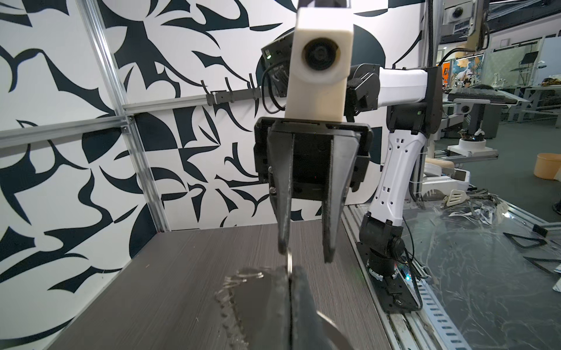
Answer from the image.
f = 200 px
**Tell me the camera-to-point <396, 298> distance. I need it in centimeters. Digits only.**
41.6

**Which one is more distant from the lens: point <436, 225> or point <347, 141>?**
point <436, 225>

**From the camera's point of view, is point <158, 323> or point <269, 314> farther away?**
point <158, 323>

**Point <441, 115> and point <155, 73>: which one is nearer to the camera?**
point <441, 115>

